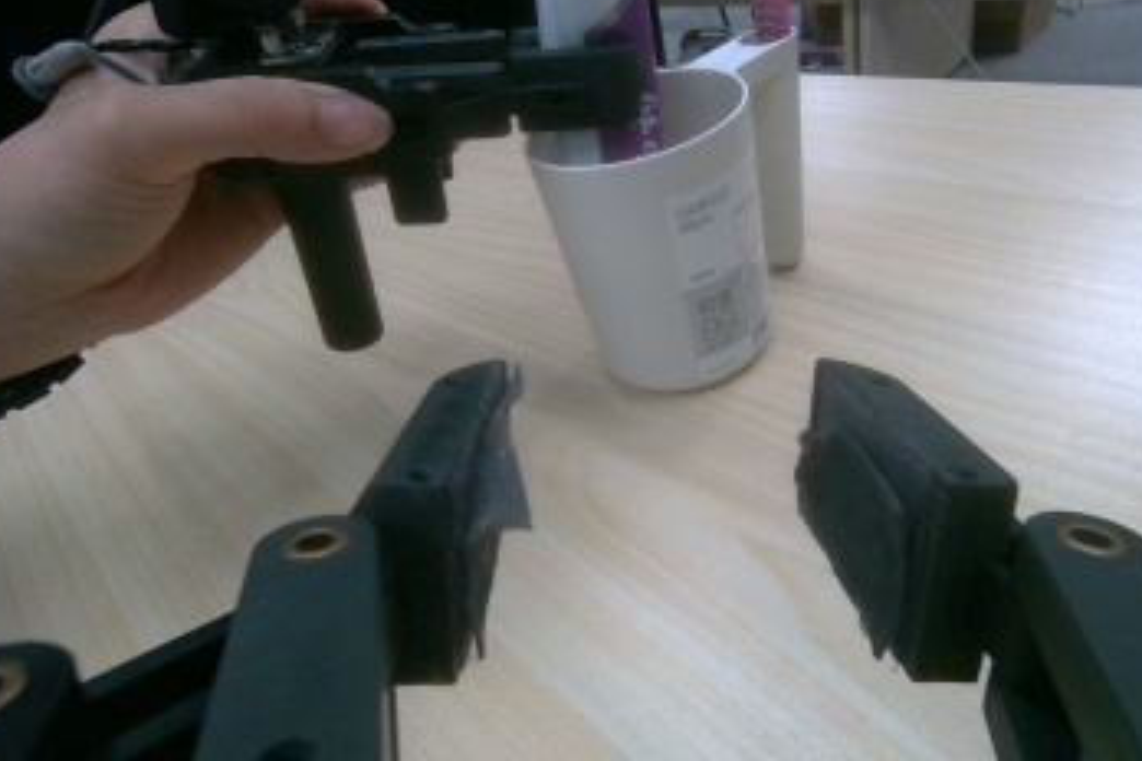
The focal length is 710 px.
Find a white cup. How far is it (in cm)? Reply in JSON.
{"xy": [664, 234], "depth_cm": 22.0}
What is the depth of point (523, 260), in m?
0.373
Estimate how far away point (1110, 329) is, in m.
0.242
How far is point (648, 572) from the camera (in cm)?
21.4
